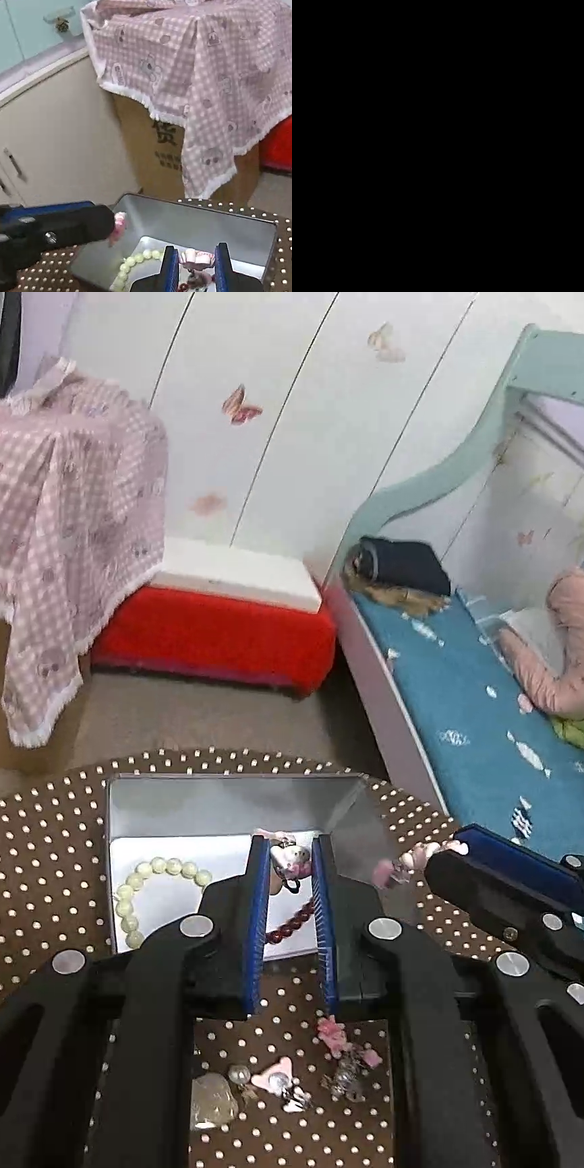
pixel (252,62) range from camera ... 88 cm.
camera depth of pixel (168,164) ... 111 cm.
sensor-to-pixel (220,99) distance ... 78 cm.
farthest of pixel (236,88) and pixel (63,224) ... Pixel (236,88).
pixel (171,186) depth (from camera) ... 118 cm.
spatial distance pixel (252,62) to pixel (99,156) ... 66 cm.
